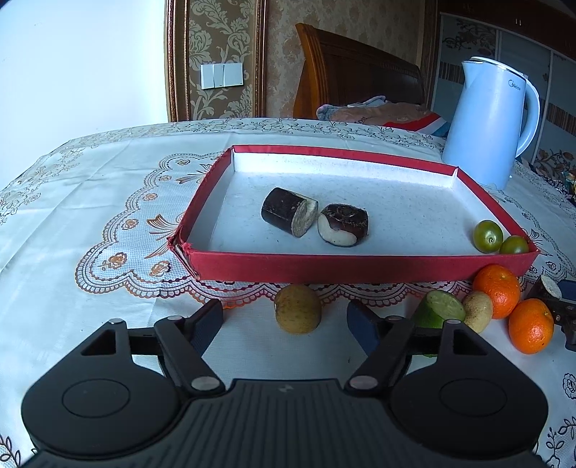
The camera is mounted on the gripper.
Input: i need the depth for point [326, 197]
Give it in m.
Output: 0.286 m
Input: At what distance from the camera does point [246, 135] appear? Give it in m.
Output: 0.451 m
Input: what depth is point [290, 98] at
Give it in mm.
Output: 1161 mm
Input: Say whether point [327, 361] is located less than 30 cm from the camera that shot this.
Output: yes
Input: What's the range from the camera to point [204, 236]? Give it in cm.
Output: 20.9 cm
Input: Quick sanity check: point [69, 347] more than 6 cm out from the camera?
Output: yes
